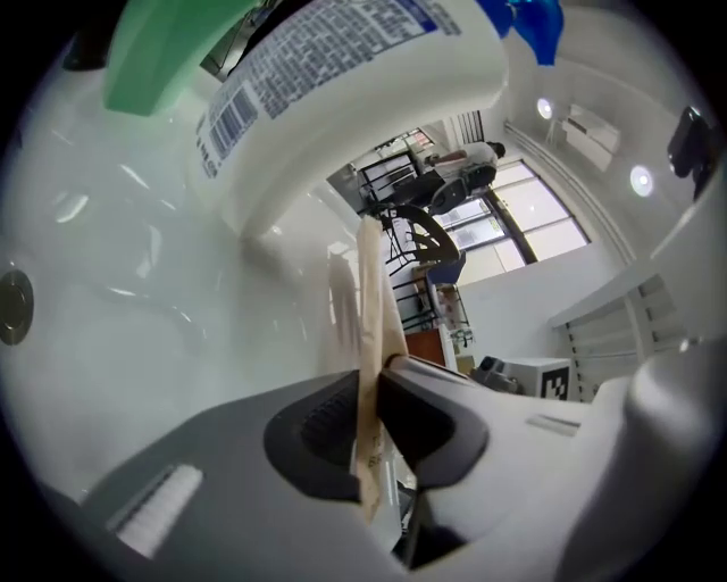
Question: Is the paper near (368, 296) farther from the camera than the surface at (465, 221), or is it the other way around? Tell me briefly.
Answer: The surface at (465, 221) sits farther back.

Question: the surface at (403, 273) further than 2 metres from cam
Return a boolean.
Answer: True

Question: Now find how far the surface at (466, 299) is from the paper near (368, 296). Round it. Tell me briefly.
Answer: About 3.6 metres.

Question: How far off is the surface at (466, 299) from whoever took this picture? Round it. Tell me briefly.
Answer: About 3.1 metres from the camera.

